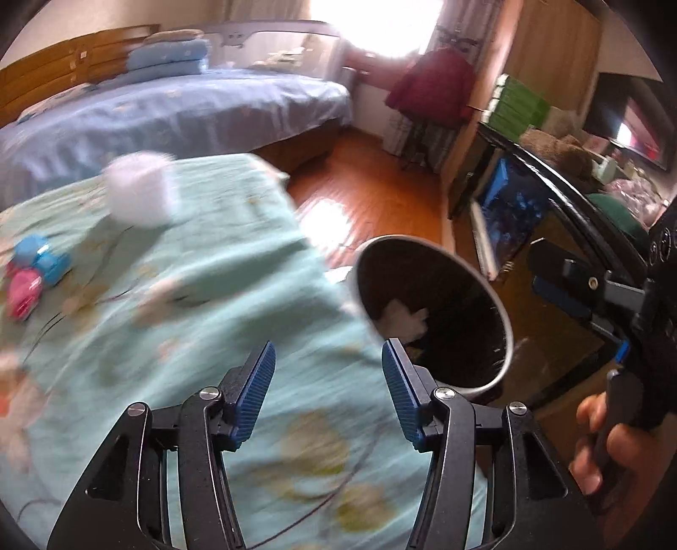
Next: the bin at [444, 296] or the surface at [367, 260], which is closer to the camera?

The surface at [367, 260]

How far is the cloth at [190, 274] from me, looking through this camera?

16.7 centimetres

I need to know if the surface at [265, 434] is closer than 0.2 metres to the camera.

Yes

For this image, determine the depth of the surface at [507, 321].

24.9 centimetres

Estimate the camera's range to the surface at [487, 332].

26.6 centimetres

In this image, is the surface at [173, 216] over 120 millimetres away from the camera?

Yes

